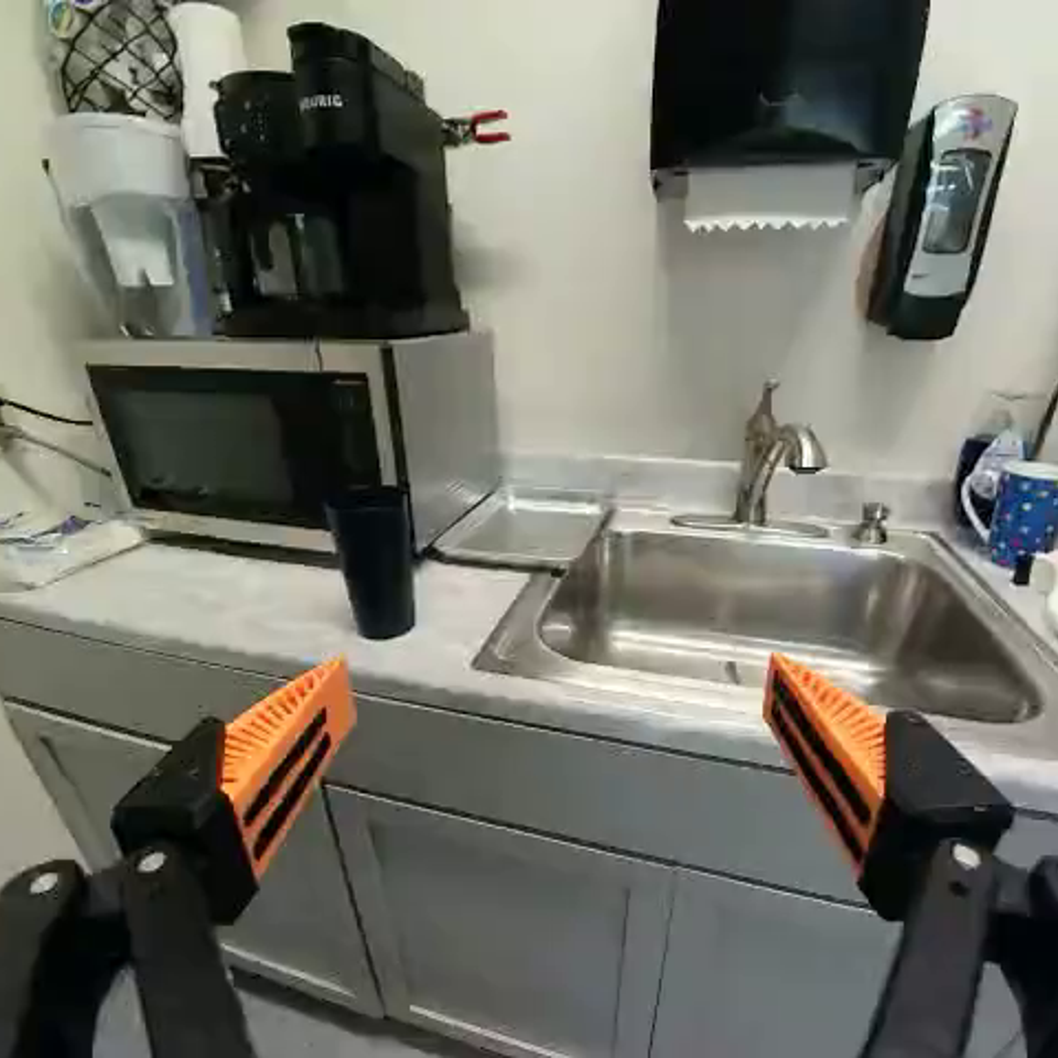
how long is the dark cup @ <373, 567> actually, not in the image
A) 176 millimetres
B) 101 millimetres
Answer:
A) 176 millimetres
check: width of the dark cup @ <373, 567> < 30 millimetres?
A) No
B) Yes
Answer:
A) No
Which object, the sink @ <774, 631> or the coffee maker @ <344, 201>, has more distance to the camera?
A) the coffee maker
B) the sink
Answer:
B) the sink
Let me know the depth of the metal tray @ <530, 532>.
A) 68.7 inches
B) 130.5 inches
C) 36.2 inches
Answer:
C) 36.2 inches
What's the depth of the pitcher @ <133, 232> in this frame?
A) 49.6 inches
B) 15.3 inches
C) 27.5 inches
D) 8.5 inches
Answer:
C) 27.5 inches
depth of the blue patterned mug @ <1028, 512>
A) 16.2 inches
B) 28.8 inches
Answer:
B) 28.8 inches
